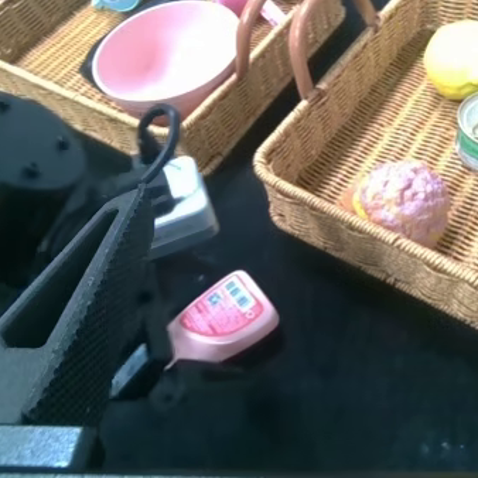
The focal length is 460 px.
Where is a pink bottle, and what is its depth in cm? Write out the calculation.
Pixel: (229, 317)
Edges: (197, 300), (237, 353)
Size in the image = √((237 - 197)² + (353 - 300)²) = 66 px
Real size ≈ 5.0 cm
Distance = focal length × real size / size in the image = 460 × 5.0 / 66 = 34.8 cm
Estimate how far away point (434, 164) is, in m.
0.403
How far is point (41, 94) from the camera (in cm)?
50.2
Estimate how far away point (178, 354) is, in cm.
32.7
